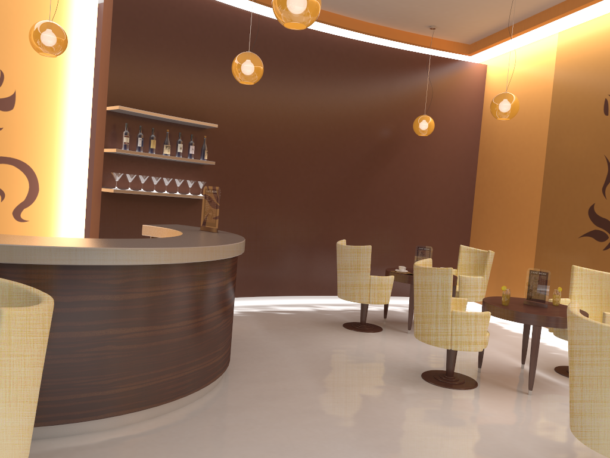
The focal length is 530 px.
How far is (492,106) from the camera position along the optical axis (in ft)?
18.6

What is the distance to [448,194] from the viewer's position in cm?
825

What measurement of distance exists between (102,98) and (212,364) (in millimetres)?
3410

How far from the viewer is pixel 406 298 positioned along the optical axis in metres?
8.29

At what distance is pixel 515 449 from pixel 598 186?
3863mm

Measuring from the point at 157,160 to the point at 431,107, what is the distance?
13.9ft

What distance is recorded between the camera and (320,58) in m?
7.34

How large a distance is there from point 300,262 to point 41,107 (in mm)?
3752

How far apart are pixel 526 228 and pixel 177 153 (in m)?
4.68

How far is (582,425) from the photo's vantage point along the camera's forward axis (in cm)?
265

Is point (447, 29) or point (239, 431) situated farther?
point (447, 29)

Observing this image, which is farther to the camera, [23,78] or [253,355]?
[23,78]

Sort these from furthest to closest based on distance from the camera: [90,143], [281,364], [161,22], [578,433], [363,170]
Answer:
[363,170], [90,143], [161,22], [281,364], [578,433]

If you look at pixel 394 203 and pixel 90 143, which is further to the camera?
pixel 394 203

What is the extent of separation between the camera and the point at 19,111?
5.63m

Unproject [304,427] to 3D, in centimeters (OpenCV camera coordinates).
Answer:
(0, 128, 341)

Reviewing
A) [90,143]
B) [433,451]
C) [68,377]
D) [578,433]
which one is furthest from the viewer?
[90,143]

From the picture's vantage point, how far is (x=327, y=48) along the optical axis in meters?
7.37

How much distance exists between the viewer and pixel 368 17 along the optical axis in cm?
719

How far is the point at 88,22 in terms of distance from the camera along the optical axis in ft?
20.3

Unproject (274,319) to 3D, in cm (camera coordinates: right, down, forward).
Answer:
(-37, 109, 637)

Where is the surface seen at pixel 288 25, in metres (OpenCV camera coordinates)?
(-0.10, -1.27, 3.30)

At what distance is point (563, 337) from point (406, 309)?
285 cm
